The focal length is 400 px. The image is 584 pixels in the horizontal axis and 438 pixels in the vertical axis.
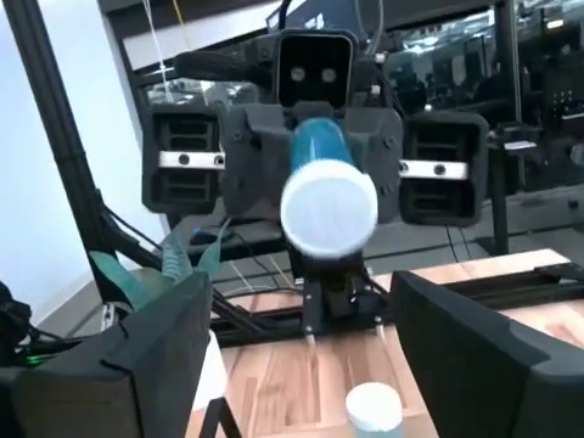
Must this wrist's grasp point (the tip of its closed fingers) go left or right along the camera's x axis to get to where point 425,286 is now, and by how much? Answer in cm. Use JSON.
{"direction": "right", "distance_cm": 2.7}

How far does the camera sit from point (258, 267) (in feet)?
3.235

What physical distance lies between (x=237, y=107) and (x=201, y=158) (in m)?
0.033

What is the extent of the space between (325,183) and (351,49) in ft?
0.471

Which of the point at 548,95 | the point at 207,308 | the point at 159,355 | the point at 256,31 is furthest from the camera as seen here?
the point at 256,31

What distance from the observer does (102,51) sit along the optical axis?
312.9 cm

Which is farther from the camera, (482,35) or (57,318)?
(482,35)

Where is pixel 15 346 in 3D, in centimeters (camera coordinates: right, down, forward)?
(-50.3, 23.1, 67.9)

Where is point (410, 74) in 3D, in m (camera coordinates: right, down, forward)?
(1.002, -1.225, 3.384)

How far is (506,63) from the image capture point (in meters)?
3.221

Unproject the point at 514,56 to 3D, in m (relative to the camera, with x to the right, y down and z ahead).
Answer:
(1.749, -1.285, 3.178)

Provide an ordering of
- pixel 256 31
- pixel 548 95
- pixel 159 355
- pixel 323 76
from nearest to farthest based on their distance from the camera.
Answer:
pixel 159 355
pixel 323 76
pixel 548 95
pixel 256 31

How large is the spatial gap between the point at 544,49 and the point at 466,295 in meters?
3.351

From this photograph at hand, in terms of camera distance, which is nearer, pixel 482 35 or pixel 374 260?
pixel 374 260

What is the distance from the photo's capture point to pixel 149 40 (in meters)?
3.245

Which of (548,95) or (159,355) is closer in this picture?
(159,355)

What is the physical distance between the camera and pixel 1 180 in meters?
2.508

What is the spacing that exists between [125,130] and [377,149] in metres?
3.485

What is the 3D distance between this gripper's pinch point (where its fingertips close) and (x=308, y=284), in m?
0.636

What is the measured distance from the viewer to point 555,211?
3.002m

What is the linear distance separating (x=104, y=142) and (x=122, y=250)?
9.678ft

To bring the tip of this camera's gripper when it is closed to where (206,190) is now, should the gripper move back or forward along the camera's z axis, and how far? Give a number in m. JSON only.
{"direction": "forward", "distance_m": 0.105}

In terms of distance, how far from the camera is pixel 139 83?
3.393 metres

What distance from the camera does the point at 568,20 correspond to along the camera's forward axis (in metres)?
3.060

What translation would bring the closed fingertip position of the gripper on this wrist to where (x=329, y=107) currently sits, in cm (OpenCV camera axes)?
(1.5, -7.8, 10.1)

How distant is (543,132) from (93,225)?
216.3 centimetres

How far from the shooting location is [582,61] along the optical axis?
1.864 m
